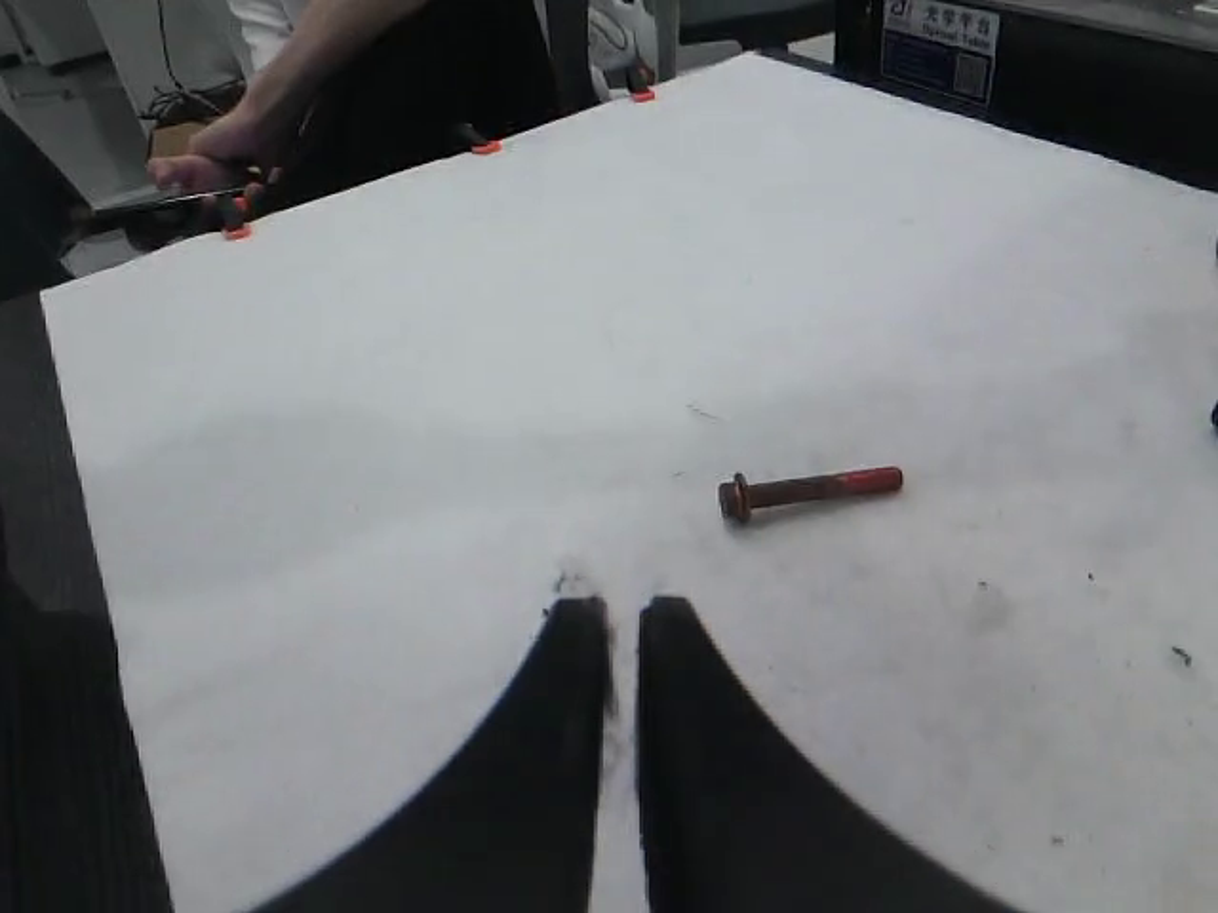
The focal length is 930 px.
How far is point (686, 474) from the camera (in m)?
0.394
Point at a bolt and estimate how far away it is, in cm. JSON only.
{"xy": [743, 499], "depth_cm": 36.7}
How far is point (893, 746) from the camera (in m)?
0.285
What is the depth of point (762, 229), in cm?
56.3
